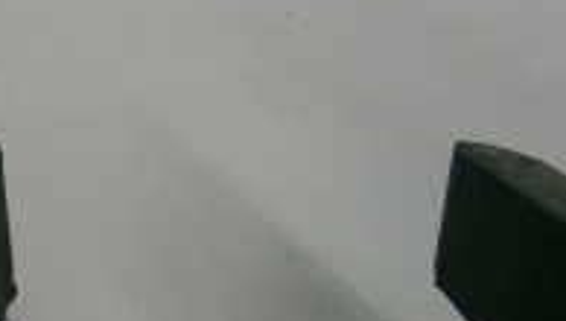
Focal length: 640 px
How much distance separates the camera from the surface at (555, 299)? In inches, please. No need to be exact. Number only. 3
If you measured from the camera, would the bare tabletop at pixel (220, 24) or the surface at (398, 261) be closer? surface at (398, 261)
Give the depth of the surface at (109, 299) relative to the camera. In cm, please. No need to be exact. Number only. 14
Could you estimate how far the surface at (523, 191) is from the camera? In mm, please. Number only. 89
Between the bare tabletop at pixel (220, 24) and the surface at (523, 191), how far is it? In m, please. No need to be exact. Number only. 0.11
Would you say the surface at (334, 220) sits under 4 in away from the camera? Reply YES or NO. NO.
